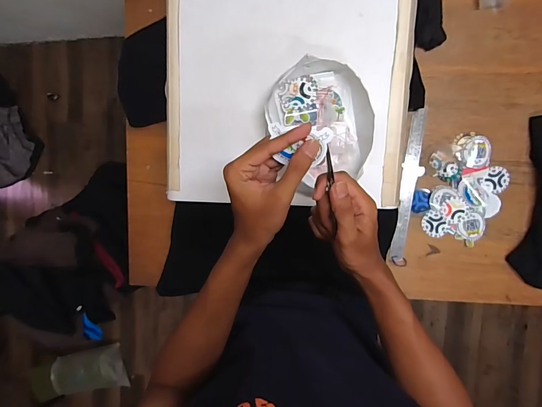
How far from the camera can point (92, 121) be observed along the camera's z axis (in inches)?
64.50

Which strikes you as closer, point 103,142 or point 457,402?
point 457,402

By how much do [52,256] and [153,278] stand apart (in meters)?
0.26

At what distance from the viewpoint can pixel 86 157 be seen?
5.385ft

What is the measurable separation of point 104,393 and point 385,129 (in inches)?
72.86

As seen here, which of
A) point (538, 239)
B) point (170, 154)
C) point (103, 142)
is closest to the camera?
point (170, 154)

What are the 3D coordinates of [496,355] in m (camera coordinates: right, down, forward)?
(1.015, 0.688, 1.474)

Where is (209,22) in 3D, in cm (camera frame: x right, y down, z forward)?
(-10.4, -30.1, 55.4)

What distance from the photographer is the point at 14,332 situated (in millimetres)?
1480

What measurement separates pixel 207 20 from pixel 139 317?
144.4 cm

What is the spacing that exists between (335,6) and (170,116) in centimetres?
32.2

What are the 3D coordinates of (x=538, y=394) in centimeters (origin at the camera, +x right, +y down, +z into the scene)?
(120.4, 86.4, 147.0)

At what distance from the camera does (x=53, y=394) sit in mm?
1507

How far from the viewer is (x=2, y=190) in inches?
63.02

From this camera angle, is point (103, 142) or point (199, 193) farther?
point (103, 142)

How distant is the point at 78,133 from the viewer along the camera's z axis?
1.62 m

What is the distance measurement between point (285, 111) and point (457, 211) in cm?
42.9

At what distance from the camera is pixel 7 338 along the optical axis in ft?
4.91

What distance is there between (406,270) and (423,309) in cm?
94.1

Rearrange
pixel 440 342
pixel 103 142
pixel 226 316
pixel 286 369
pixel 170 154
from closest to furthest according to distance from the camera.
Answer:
pixel 286 369 → pixel 226 316 → pixel 170 154 → pixel 440 342 → pixel 103 142

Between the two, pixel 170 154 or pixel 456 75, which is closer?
pixel 170 154

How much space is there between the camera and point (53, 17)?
1.52 metres

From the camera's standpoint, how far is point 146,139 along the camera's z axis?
2.392 ft
